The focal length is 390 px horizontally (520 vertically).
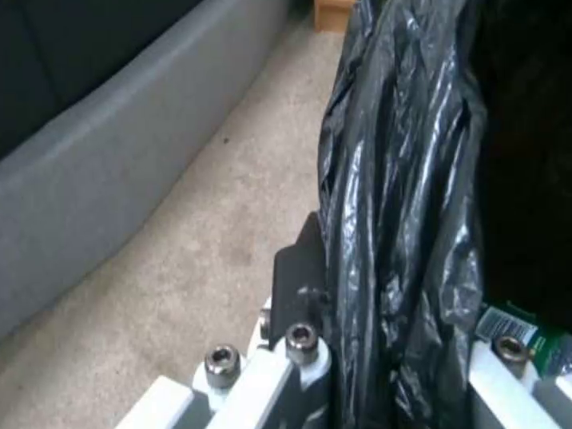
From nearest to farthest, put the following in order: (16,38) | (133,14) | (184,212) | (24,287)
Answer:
(16,38), (24,287), (133,14), (184,212)

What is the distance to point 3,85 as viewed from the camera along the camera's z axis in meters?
0.441

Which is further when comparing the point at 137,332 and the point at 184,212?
the point at 184,212

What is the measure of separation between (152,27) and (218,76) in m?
0.166

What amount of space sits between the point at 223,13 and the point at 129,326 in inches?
18.08

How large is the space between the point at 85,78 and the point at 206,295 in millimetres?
276

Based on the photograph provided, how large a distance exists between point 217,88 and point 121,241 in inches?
11.65

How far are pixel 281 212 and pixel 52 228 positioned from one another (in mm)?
334

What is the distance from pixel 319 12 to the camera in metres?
1.036

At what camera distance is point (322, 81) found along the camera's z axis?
0.896 metres

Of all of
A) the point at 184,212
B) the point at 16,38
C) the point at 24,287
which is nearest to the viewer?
the point at 16,38

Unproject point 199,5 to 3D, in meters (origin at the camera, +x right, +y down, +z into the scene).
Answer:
(-0.155, -0.277, 0.706)

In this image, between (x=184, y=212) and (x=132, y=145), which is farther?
(x=184, y=212)

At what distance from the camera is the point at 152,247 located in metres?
0.614

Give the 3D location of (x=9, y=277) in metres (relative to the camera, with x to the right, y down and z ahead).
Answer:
(-0.353, 0.060, 0.487)

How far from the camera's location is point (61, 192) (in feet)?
1.662

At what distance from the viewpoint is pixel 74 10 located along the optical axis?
0.496 metres

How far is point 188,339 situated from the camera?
1.631 feet

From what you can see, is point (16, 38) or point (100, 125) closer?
point (16, 38)

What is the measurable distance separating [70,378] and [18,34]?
1.007ft

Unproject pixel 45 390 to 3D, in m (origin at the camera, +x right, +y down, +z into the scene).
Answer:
(-0.294, 0.160, 0.460)

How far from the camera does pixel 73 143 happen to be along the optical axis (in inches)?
19.76

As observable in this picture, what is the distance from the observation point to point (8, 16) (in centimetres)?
42.9
